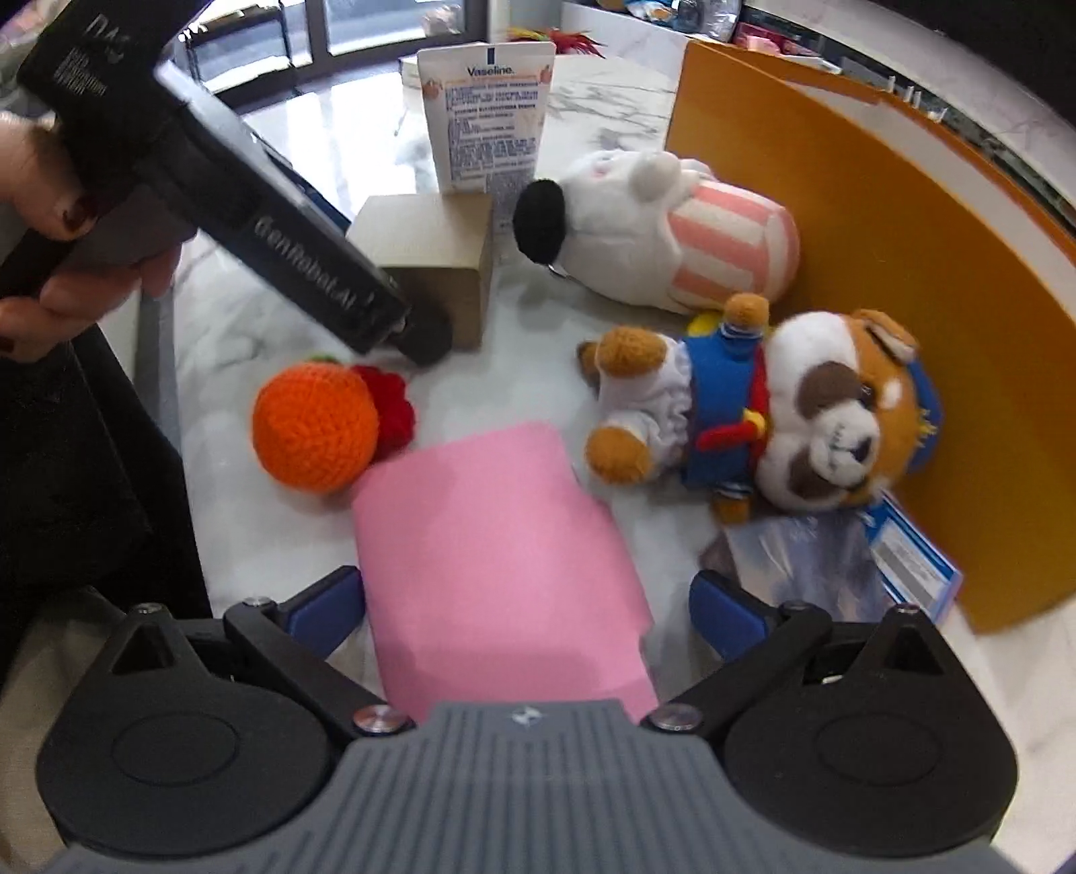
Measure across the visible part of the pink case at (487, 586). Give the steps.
Real size ≈ 7.5 cm
Opposite edges: (366, 606), (633, 563)
Size in the image = √((633 − 366)² + (606 − 563)²) = 270 px
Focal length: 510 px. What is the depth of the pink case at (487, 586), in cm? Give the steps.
Distance from the camera = focal length × real size / size in the image = 510 × 7.5 / 270 = 14.2 cm
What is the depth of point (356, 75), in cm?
171.3
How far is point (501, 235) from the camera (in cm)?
22.9
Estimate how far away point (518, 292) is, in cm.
22.9
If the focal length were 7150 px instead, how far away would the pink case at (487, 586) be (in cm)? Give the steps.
Distance from the camera = focal length × real size / size in the image = 7150 × 7.5 / 270 = 198.6 cm
